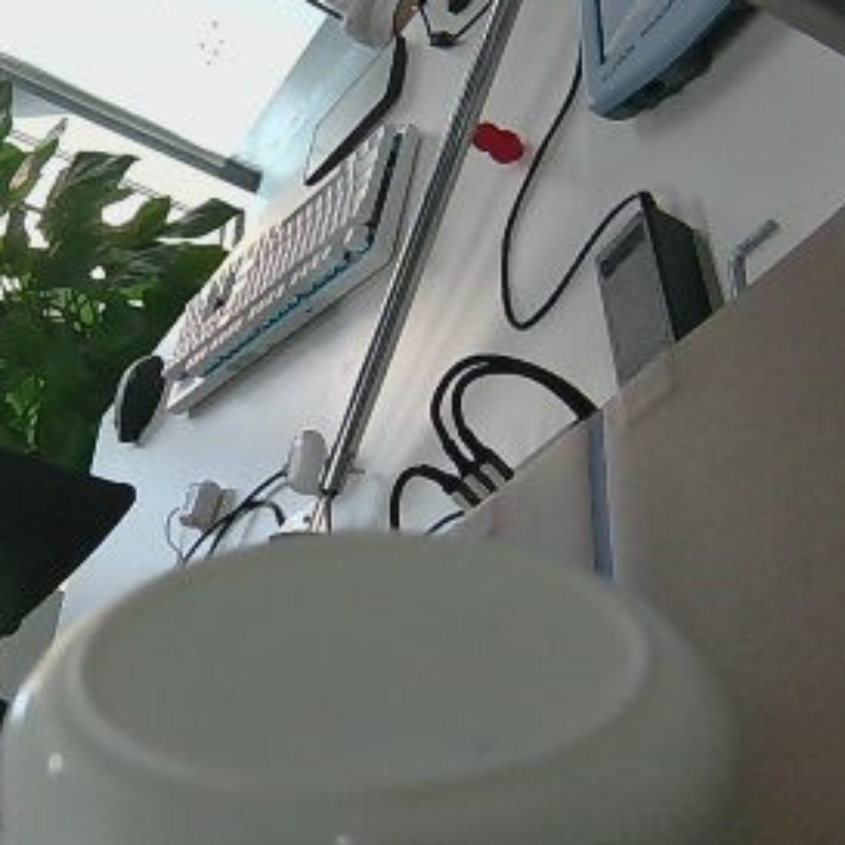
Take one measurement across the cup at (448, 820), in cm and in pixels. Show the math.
Real size ≈ 6.1 cm
Edge pixels: (1, 820), (738, 820)
Size in the image = 738 - 1 = 737 px
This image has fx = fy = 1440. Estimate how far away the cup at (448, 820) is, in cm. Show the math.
Depth = focal length * real size / size in the image = 1440 * 6.1 / 737 = 11.9 cm
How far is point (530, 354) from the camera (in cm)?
85.5
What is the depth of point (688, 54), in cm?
78.8
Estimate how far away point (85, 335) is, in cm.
298.0
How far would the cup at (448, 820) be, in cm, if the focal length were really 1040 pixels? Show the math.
Depth = focal length * real size / size in the image = 1040 * 6.1 / 737 = 8.6 cm
